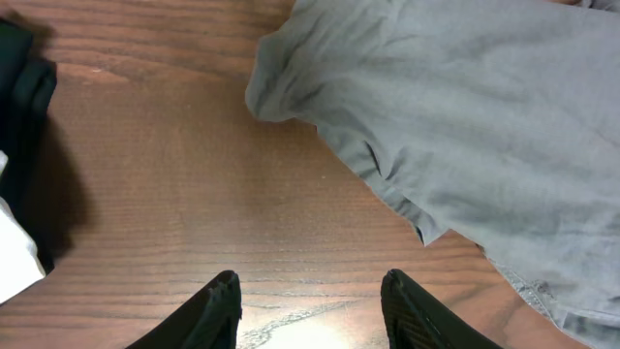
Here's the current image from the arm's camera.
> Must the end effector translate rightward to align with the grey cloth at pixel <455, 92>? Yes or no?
Yes.
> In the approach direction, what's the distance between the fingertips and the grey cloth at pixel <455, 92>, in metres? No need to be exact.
0.20
